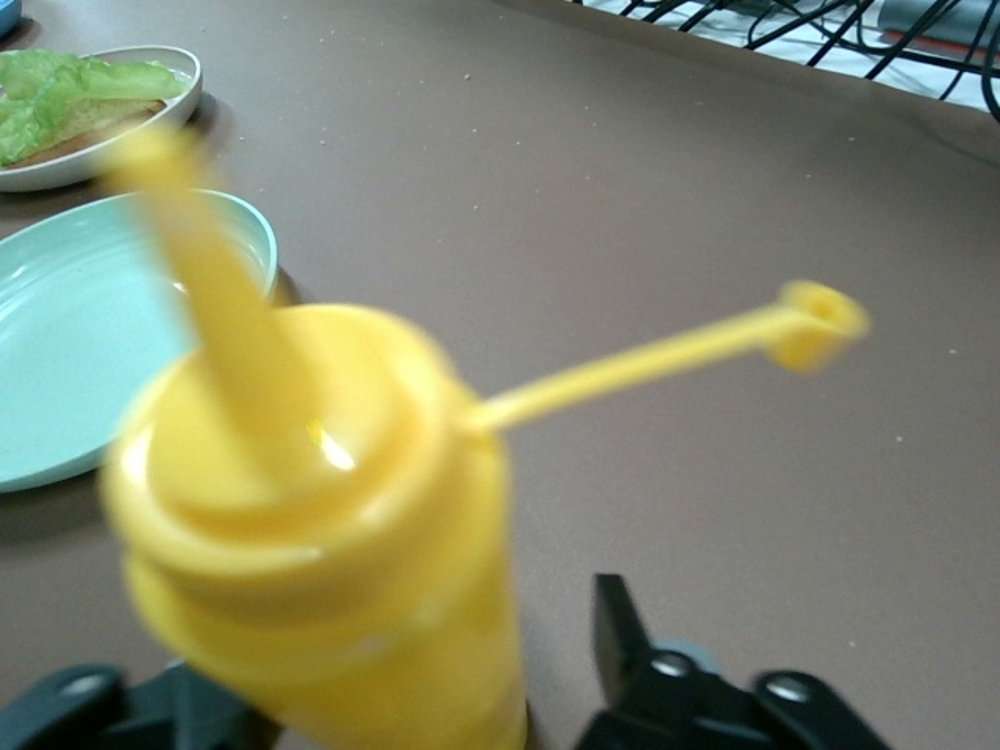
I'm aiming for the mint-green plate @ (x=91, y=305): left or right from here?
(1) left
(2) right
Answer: 1
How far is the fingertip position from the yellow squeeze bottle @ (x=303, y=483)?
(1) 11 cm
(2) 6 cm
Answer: 1
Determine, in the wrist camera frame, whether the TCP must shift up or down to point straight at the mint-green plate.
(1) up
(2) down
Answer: 1
